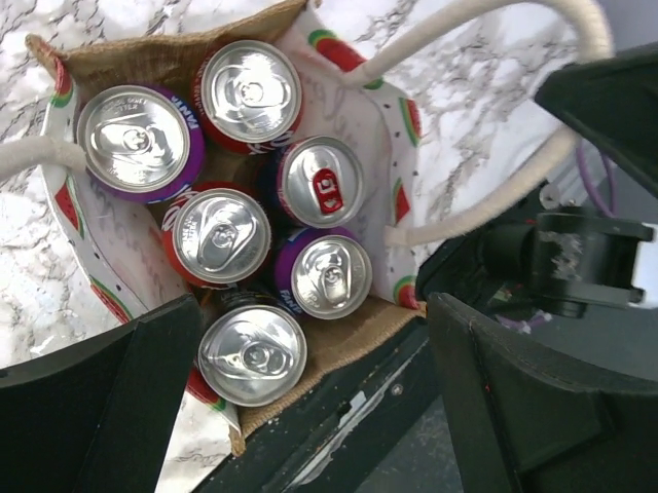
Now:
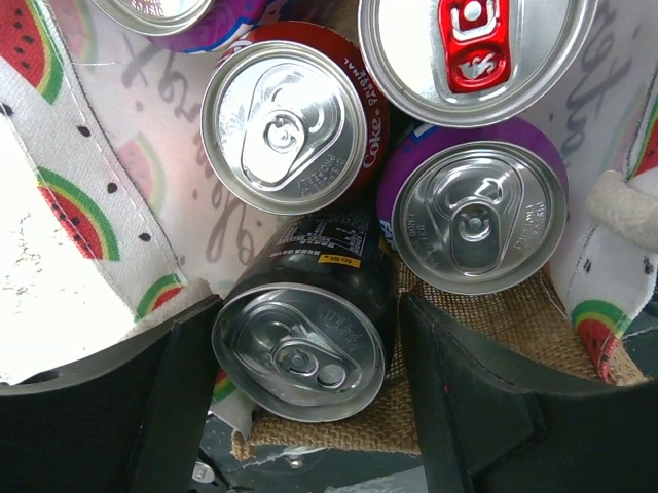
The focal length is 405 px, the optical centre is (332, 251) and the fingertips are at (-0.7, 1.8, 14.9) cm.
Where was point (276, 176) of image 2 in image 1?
[220, 261]
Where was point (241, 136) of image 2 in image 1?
[197, 240]
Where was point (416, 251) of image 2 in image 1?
[306, 299]
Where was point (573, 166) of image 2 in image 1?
[366, 238]
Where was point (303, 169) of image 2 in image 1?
[236, 255]
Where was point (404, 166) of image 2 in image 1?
[291, 254]
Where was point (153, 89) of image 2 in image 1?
[113, 232]
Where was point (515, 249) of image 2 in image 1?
[353, 286]
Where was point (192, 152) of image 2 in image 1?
[143, 266]
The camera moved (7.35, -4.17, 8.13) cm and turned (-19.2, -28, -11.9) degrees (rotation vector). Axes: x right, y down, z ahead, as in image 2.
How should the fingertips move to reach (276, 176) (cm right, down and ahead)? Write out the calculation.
Match in image 1: (220, 261)
Lens distortion: small
Without the rotation = (220, 261) rotated by (19.2, 28, 11.9) degrees = (438, 117)
Shift in x = 438 - 276 = 162 px
Pixels from centre = 438 - 332 = 106 px
Depth = (focal length * move right - pixels from centre * move ahead) / shift = (405 * 7.35 - 106 * 8.13) / 162 = (2976.75 - 861.78) / 162 = 2114.97 / 162 = 13.1 cm
Right of the camera = (x - centre x) * depth / focal length = (276 - 332) * 13.1 / 405 = -1.8 cm
Down from the camera = (y - centre y) * depth / focal length = (176 - 251) * 13.1 / 405 = -2.4 cm
Offset = (right, down, depth) - fingertips = (-1.8, -2.4, 13.1) - (-0.7, 1.8, 14.9) = (-1.1, -4.2, -1.8) cm
Would closing now pinch that exact spot? no
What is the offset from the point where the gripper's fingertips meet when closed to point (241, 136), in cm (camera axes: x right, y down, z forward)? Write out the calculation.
Match in image 1: (197, 240)
Lens distortion: small
Without the rotation = (197, 240) rotated by (19.2, 28, 11.9) degrees = (419, 91)
Shift in x = 419 - 241 = 178 px
Pixels from centre = 419 - 332 = 87 px
Depth = (focal length * move right - pixels from centre * move ahead) / shift = (405 * 7.35 - 87 * 8.13) / 178 = (2976.75 - 707.31) / 178 = 2269.44 / 178 = 12.7 cm
Right of the camera = (x - centre x) * depth / focal length = (241 - 332) * 12.7 / 405 = -2.9 cm
Down from the camera = (y - centre y) * depth / focal length = (136 - 251) * 12.7 / 405 = -3.6 cm
Offset = (right, down, depth) - fingertips = (-2.9, -3.6, 12.7) - (-0.7, 1.8, 14.9) = (-2.2, -5.4, -2.2) cm
Would closing now pinch that exact spot? no
